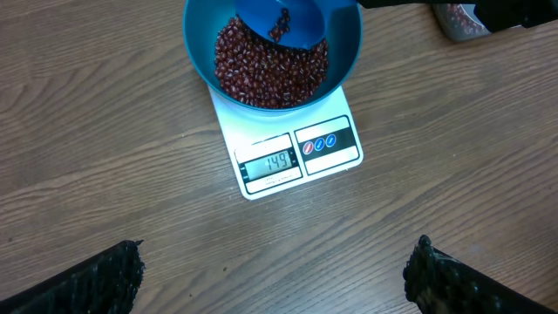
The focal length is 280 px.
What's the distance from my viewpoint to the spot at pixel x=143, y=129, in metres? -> 0.347 m
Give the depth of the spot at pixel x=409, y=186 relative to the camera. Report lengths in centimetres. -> 35.9 cm
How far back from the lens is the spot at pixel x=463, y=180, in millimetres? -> 364 mm
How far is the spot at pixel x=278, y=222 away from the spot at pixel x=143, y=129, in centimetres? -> 20.1 cm
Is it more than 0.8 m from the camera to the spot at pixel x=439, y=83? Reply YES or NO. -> NO
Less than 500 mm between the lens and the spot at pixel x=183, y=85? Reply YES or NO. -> YES
